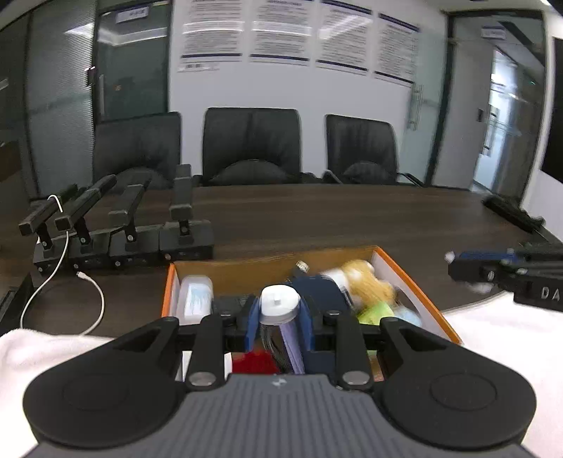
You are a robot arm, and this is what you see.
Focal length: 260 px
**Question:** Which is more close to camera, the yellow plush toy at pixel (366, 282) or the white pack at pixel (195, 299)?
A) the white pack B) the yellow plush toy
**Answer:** A

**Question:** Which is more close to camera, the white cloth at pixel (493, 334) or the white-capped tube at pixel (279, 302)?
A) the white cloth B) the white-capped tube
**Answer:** B

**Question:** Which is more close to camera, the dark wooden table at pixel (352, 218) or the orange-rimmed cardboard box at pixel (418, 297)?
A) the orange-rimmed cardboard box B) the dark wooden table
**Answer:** A

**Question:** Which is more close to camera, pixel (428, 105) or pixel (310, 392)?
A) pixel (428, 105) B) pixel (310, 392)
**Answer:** B

